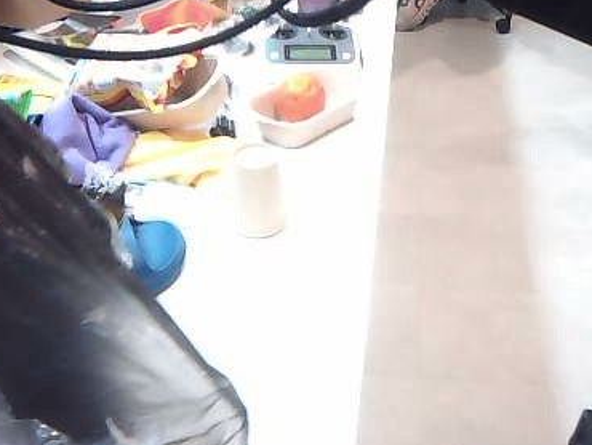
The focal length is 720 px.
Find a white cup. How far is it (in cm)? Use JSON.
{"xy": [258, 192], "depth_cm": 85.0}
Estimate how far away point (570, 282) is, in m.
2.05
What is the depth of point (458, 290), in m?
2.00
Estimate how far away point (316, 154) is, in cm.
103.9
